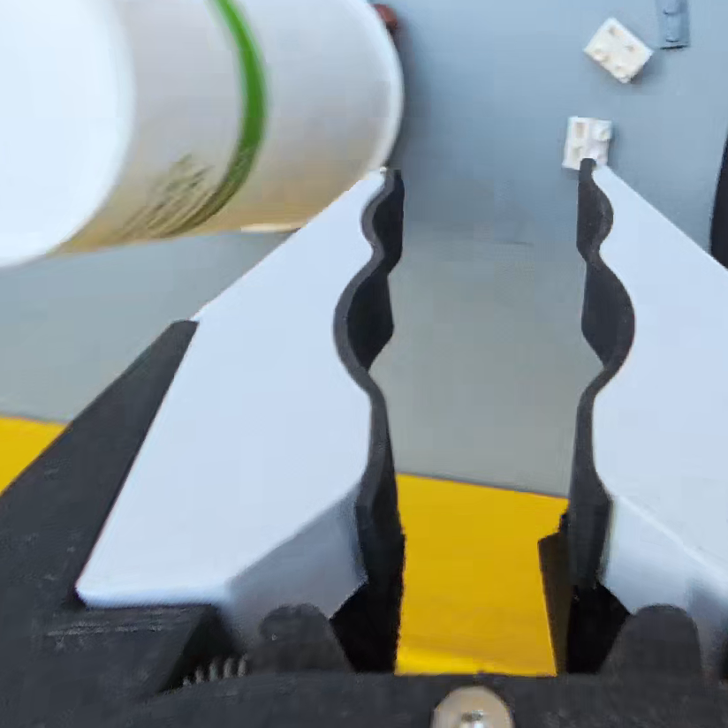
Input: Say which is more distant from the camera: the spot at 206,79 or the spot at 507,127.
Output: The spot at 507,127
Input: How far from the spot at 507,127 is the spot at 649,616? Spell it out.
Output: Nineteen centimetres
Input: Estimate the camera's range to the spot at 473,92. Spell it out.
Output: Twenty-two centimetres
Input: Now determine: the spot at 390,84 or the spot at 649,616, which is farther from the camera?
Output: The spot at 390,84
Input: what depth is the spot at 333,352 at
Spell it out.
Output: Nine centimetres
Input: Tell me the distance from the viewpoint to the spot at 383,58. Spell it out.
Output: Twenty centimetres
